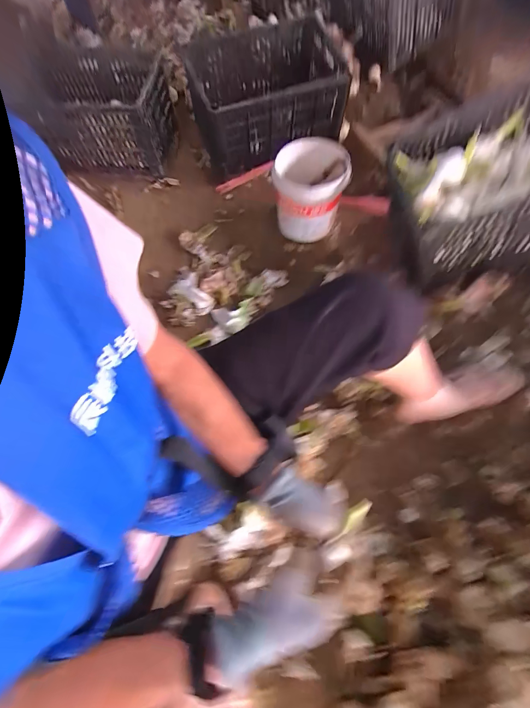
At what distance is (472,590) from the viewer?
0.51m

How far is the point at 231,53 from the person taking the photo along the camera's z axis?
1012mm

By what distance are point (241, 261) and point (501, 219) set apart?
617mm

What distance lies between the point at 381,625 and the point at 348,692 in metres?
0.11

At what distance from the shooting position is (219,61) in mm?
1062

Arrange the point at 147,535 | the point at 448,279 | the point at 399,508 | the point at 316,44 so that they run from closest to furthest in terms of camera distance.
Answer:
the point at 147,535, the point at 399,508, the point at 448,279, the point at 316,44

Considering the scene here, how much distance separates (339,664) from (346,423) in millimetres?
397

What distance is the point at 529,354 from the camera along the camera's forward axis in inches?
26.67

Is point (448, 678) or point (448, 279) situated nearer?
point (448, 678)

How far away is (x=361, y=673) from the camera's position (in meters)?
0.50

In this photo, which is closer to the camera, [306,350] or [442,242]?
[306,350]

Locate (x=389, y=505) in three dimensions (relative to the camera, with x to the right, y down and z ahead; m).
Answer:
(0.246, 0.299, 0.605)

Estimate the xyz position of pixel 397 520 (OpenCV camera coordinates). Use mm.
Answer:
(257, 323, 594)

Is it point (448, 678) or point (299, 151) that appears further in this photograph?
point (299, 151)

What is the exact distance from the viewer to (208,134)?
3.377ft

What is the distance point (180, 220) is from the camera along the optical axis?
102.7 cm

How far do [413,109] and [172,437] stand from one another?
155.9 cm

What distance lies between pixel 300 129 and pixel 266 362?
1.07 meters

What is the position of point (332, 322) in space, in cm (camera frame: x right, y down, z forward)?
(7.9, -3.7, 35.7)

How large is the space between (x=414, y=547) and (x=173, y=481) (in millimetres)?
509

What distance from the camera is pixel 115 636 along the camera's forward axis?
302 mm

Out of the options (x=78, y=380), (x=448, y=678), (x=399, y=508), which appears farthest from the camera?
(x=399, y=508)

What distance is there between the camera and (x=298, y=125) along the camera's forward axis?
1.08 m
